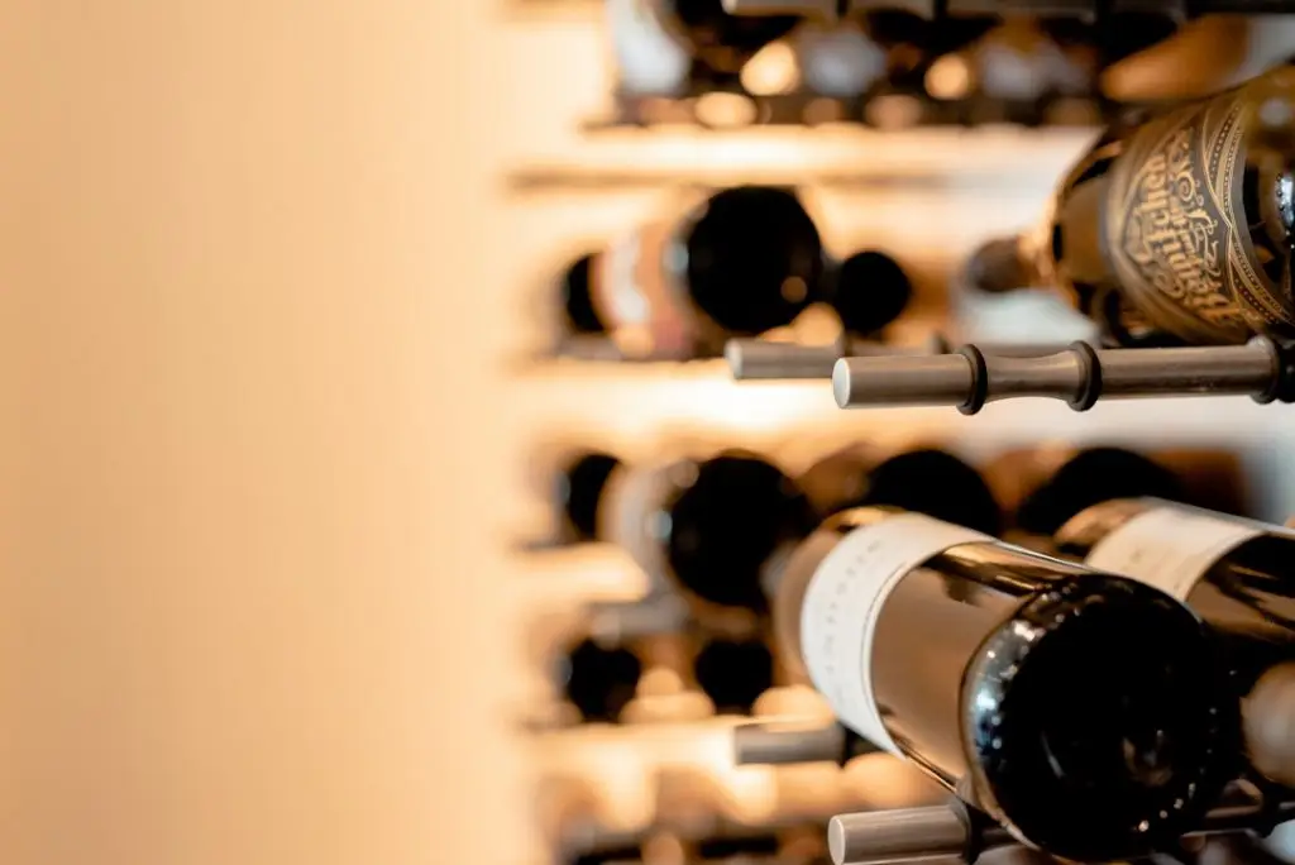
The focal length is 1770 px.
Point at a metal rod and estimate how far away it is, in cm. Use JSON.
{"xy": [1065, 376], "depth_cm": 81.6}
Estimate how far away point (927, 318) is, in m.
1.199
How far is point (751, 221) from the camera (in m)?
0.996
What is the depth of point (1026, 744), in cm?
77.4
